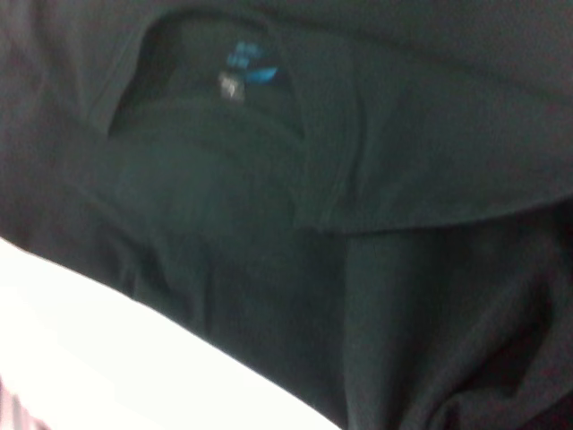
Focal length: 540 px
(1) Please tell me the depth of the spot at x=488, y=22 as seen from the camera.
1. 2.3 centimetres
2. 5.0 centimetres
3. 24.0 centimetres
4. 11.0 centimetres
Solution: 3
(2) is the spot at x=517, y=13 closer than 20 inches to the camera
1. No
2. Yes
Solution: 2
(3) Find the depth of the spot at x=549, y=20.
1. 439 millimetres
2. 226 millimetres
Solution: 2
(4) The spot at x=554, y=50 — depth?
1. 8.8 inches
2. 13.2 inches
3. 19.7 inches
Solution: 1
